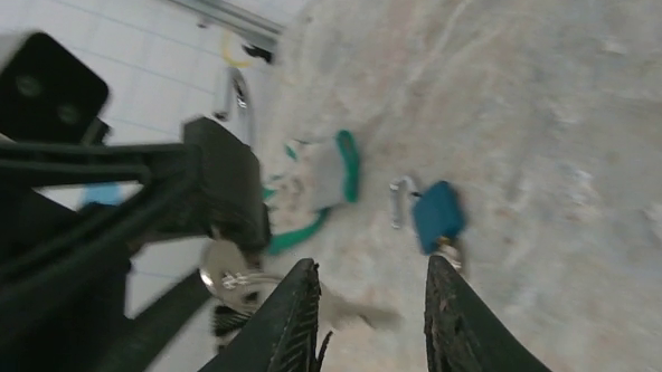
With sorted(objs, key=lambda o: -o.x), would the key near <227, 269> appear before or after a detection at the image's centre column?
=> After
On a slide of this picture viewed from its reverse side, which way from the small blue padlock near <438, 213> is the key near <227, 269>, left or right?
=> Right
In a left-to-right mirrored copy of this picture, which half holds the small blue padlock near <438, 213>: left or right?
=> Left
